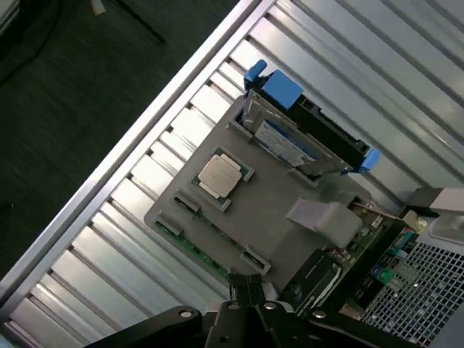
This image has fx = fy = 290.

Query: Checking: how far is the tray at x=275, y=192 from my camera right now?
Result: 36.4 centimeters
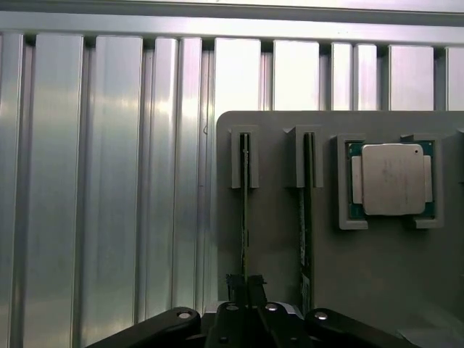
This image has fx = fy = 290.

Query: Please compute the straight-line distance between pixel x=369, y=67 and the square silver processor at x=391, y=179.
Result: 8.1 centimeters
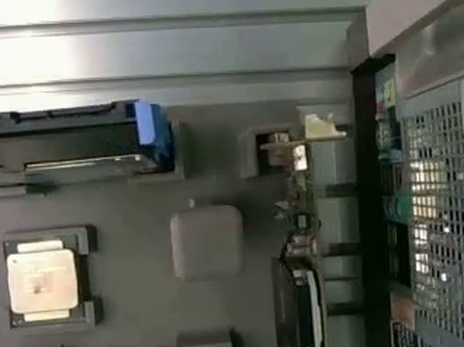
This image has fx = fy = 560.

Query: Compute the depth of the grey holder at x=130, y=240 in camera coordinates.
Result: 36.0 centimeters
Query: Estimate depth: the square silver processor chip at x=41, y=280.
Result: 34.2 centimeters
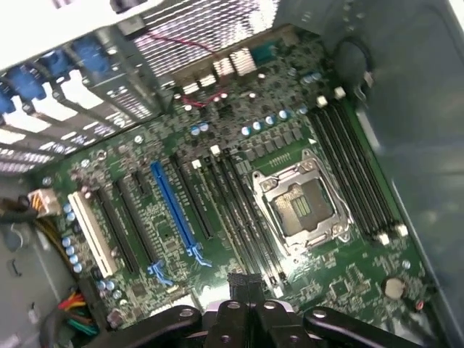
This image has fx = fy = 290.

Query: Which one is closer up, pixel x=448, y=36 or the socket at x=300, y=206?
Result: pixel x=448, y=36
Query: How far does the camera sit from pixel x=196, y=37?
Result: 21.8 centimeters
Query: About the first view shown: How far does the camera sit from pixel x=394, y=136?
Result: 37.7 centimeters
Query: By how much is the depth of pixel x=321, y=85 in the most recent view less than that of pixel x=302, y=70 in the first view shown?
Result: 8.1 centimeters
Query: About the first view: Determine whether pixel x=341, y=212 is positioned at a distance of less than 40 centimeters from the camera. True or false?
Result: true
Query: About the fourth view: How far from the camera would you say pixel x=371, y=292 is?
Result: 29.2 centimeters
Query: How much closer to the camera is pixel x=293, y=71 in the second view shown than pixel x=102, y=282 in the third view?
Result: 16.5 centimeters
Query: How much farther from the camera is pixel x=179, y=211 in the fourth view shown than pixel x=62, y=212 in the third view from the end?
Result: 9.6 centimeters
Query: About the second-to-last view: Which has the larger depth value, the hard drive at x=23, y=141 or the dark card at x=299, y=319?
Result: the dark card
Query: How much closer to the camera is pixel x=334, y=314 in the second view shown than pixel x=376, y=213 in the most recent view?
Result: 18.8 centimeters
